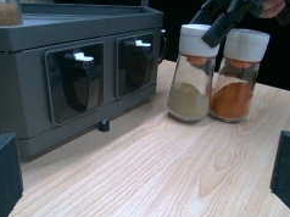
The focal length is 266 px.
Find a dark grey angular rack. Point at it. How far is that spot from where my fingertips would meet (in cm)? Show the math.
Where the fingertips would meet: at (141, 143), depth ≈ 11.4 cm
Dark grey angular rack: at (44, 34), depth ≈ 27.6 cm
Ahead = object depth − fingertip depth = 27.6 − 11.4 = 16.2 cm
Right of the fingertips ≈ -8.7 cm
Down from the fingertips ≈ -10.3 cm
Total distance = √(ahead² + right² + down²) = √(16.2² + (-8.7)² + (-10.3)²) = 21.1 cm
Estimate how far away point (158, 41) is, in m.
0.46
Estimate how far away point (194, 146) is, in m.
0.38
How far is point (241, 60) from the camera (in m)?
0.41
